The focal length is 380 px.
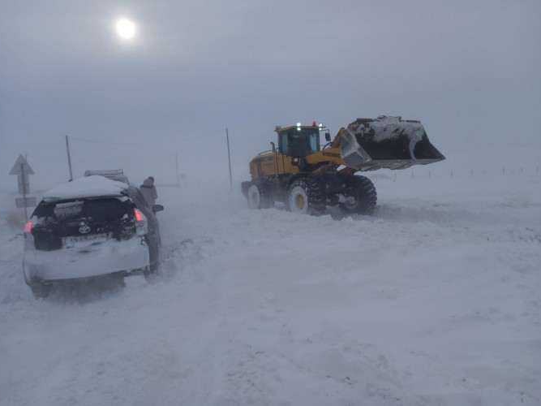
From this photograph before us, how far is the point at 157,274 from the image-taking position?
20.0ft

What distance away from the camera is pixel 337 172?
11.0 meters

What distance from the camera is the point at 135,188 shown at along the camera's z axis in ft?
26.4

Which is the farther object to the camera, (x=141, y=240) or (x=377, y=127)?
(x=377, y=127)

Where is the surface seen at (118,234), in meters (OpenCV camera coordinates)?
(-2.22, 0.45, 5.59)

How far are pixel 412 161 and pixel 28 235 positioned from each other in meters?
8.31

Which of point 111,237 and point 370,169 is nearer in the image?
point 111,237

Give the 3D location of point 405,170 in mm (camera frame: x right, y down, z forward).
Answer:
(15250, -3608, 43134)

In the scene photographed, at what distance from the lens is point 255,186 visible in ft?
44.3

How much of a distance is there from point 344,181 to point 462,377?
848 centimetres

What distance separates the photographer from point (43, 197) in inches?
220

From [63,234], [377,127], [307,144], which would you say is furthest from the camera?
[307,144]

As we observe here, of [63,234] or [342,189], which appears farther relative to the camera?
[342,189]

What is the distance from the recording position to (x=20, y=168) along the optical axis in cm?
1391

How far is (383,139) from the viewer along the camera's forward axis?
9.65 metres

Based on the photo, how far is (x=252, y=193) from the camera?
13768mm

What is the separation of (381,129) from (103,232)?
697 cm

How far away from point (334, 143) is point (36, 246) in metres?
7.21

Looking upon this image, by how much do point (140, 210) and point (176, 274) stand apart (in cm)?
116

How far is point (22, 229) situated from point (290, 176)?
1035 centimetres

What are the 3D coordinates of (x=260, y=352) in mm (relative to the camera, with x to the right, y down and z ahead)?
(-88, 1377, 3536)

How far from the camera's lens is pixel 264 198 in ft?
42.7

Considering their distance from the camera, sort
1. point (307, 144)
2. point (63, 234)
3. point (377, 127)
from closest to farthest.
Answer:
point (63, 234) → point (377, 127) → point (307, 144)
